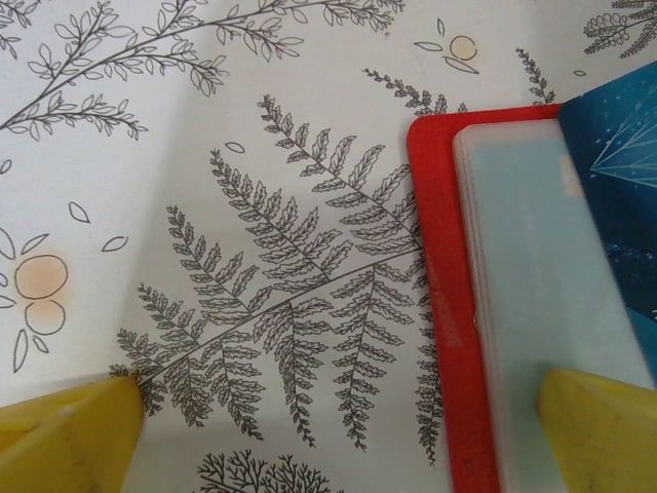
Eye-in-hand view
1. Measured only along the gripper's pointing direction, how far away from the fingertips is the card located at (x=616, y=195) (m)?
about 0.023 m
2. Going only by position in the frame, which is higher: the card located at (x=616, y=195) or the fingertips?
the card located at (x=616, y=195)
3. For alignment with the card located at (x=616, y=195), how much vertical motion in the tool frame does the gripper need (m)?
up by 0.041 m
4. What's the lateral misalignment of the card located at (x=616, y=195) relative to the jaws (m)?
right by 0.067 m
